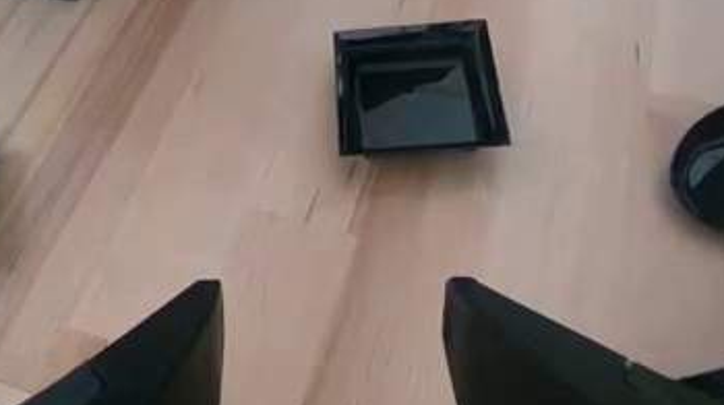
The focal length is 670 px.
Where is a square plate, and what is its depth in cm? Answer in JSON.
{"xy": [418, 77], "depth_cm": 27.6}
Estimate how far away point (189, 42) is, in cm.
31.0
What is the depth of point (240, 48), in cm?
30.3
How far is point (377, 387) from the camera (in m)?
0.22
